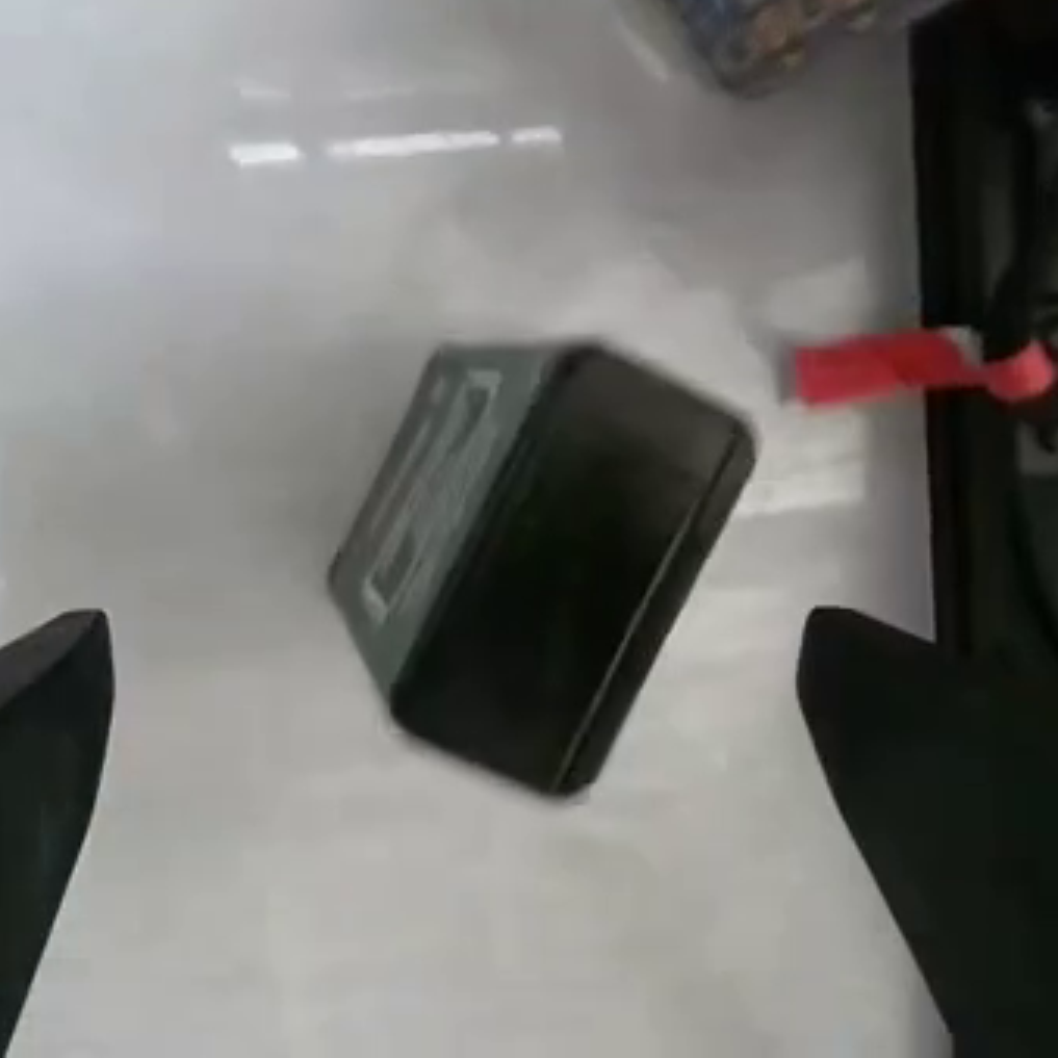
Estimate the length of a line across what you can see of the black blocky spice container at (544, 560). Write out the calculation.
True size ≈ 6.0 cm
Opposite edges: (426, 742), (620, 354)
Size in pixels = √((620 − 426)² + (742 − 354)²) = 434 px
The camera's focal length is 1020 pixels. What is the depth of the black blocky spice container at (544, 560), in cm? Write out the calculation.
Distance from the camera = focal length × true size / size in pixels = 1020 × 6.0 / 434 = 14.1 cm
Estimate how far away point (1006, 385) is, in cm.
19.7
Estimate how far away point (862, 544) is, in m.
0.246
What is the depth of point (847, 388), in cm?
22.8
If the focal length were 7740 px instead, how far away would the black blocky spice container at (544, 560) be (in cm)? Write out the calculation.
Distance from the camera = focal length × true size / size in pixels = 7740 × 6.0 / 434 = 107.0 cm
